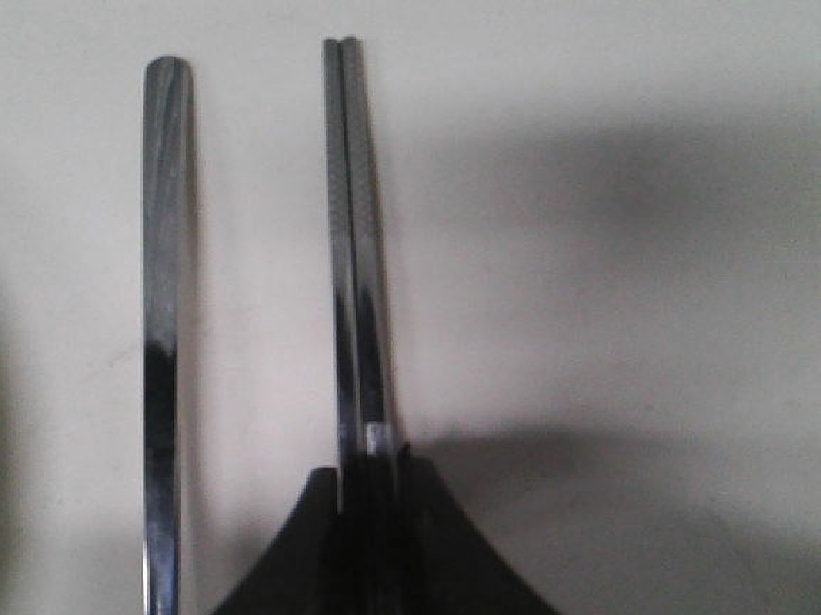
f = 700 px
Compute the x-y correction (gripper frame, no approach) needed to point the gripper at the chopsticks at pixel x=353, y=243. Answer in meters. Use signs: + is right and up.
[-0.004, 0.038]
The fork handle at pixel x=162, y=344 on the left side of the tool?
yes
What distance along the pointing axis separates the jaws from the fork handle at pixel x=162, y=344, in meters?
0.029
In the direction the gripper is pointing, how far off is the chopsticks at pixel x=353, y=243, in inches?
1.3
